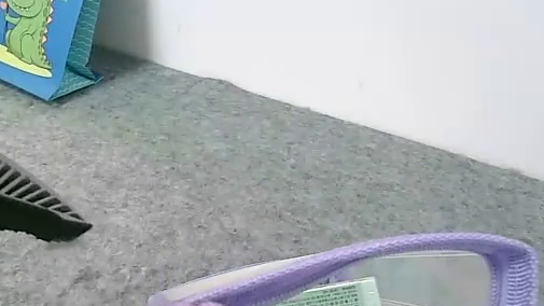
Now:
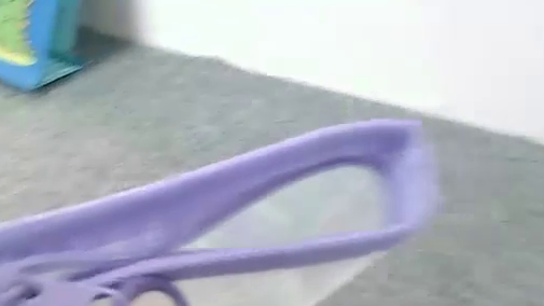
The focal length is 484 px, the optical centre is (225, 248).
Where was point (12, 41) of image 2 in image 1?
[31, 54]
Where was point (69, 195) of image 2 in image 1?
[81, 201]
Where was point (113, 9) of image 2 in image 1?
[129, 29]
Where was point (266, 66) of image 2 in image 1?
[272, 90]
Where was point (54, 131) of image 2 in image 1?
[68, 141]
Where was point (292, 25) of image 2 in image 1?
[298, 53]
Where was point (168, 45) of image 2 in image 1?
[179, 66]
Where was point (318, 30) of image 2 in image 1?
[323, 59]
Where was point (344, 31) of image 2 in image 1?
[347, 62]
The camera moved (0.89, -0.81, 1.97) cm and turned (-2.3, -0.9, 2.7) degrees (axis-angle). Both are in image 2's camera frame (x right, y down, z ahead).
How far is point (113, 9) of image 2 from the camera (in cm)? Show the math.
In image 1: (129, 29)
Lens distortion: small
With the camera's turn undone = (129, 29) rotated by (2.3, 0.9, -2.7) degrees = (124, 11)
Parallax in x = 124 - 113 = 11 px
Pixels from centre = 124 - 225 = -101 px
Depth = (focal length · move right - pixels from centre · move ahead) / parallax = (484 · 0.89 - (-101) · 1.97) / 11 = (430.76 - (-198.97)) / 11 = 629.73 / 11 = 57.2 cm
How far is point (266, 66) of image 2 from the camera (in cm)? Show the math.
In image 1: (272, 90)
Lens distortion: small
With the camera's turn undone = (272, 90) rotated by (2.3, 0.9, -2.7) degrees = (272, 66)
Parallax in x = 272 - 266 = 6 px, too small to triangulate
Estimated depth ≈ 51.9 cm
